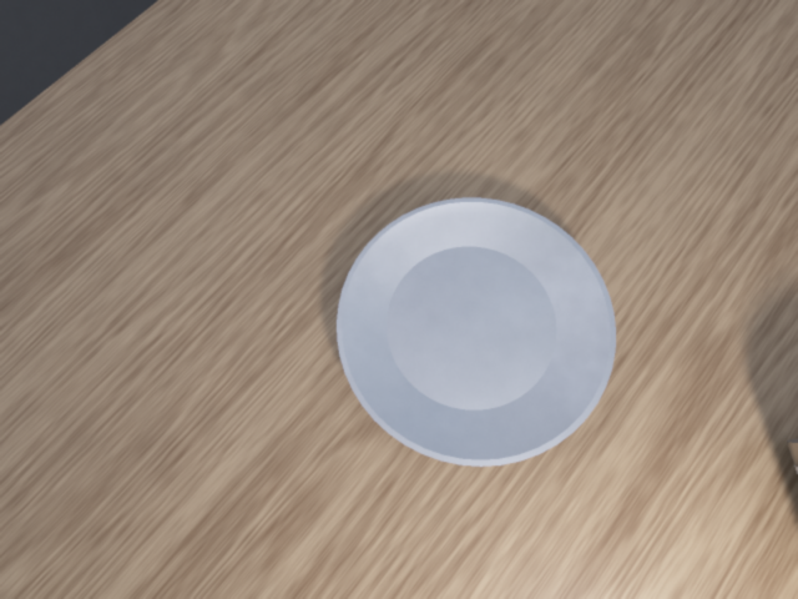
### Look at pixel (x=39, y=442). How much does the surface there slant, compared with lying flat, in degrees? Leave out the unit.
0

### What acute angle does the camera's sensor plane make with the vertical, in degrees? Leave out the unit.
72

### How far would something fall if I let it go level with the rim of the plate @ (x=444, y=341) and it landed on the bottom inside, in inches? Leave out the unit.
0.6

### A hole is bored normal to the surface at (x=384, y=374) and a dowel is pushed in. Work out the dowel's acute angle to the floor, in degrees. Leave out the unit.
66

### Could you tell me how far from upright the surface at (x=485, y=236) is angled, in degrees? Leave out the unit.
67

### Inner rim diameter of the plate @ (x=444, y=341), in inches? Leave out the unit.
7.7

